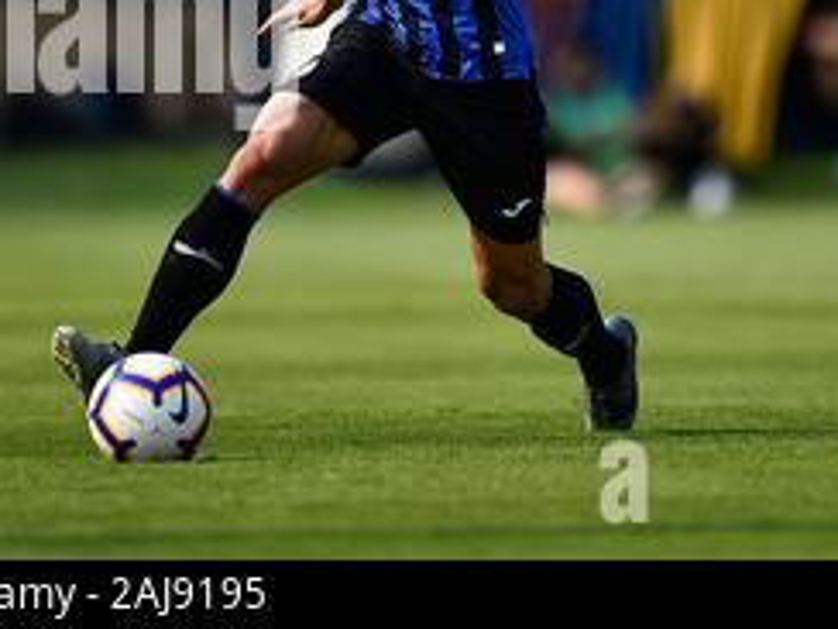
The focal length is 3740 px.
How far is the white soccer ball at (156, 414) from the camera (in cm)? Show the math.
Opposite edges: (85, 407), (211, 407)
Actual span ≈ 29.8 cm
Span in the image = 211 - 85 = 126 px
Depth = focal length × actual span / span in the image = 3740 × 29.8 / 126 = 884.5 cm
